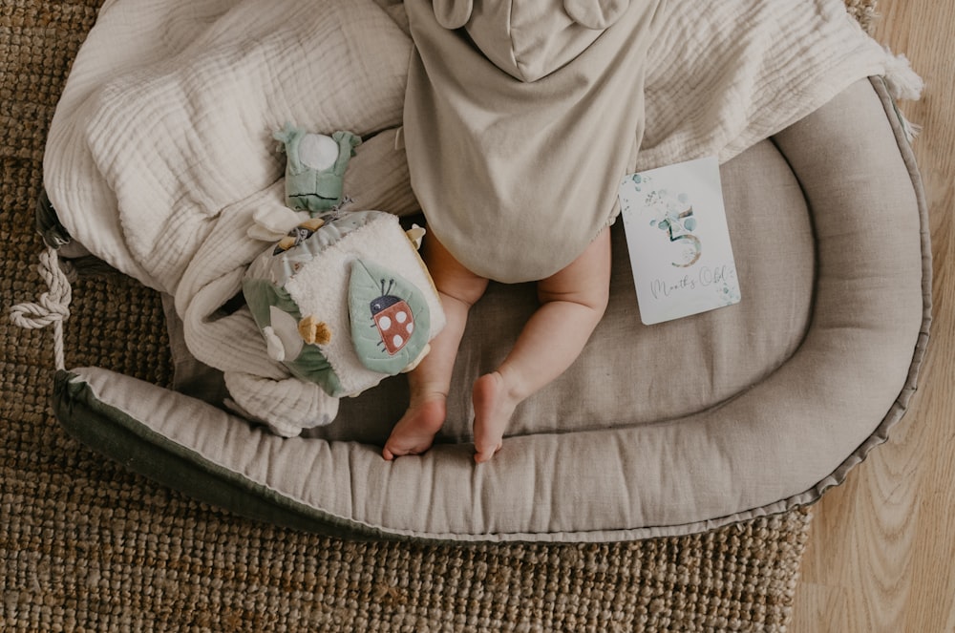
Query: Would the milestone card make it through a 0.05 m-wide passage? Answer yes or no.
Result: no
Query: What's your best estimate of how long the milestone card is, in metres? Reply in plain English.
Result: Probably 0.143 m.
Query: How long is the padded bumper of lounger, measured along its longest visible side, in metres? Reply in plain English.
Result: It comes to about 0.768 m.
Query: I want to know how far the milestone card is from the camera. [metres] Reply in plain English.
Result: Somewhere near 1.077 m.
